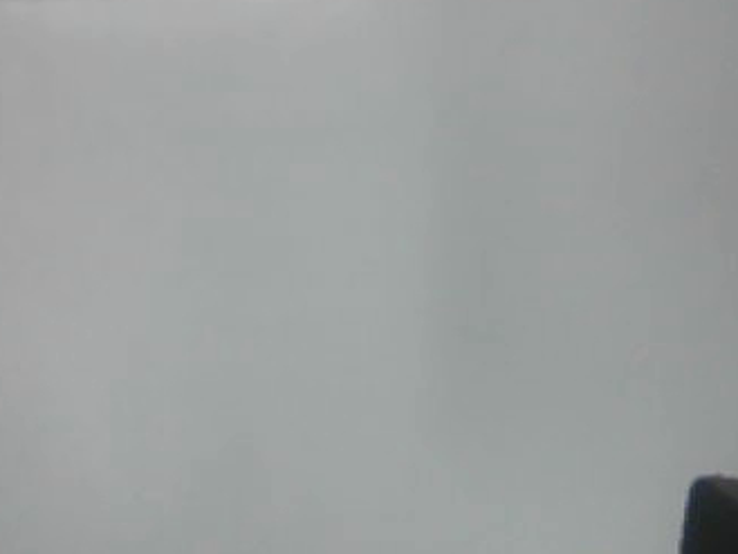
Seen from the camera, the spot at (312, 113) lies at a depth of 33.7 cm.
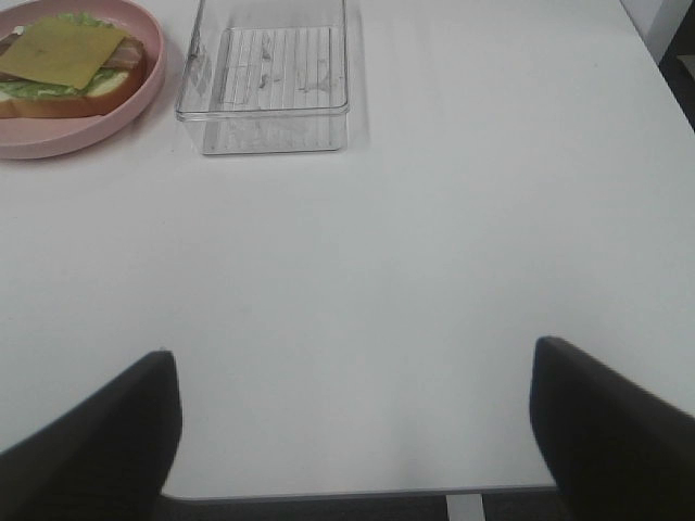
Seen from the camera, the spot at (97, 481) lies at a depth of 8.3 cm.
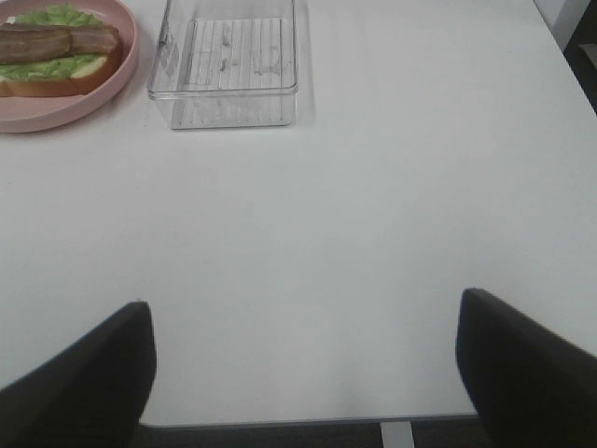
Seen from the camera, the spot at (582, 192) lies at a depth of 39.1 cm.
